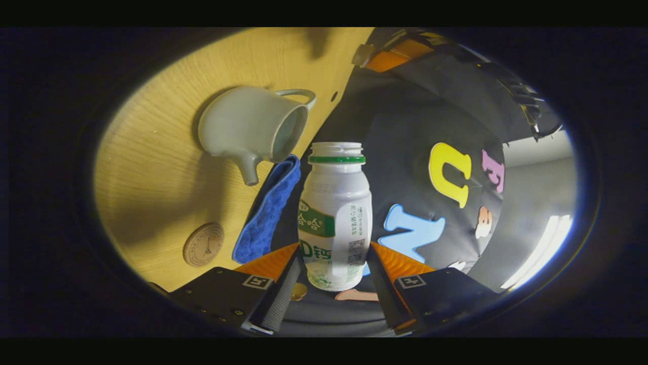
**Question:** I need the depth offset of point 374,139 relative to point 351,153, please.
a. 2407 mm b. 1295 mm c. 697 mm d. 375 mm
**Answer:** d.

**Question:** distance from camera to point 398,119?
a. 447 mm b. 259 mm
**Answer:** a.

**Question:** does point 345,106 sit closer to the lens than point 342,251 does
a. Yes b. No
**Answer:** b.

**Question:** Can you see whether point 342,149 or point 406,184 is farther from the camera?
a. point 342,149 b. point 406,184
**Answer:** b.

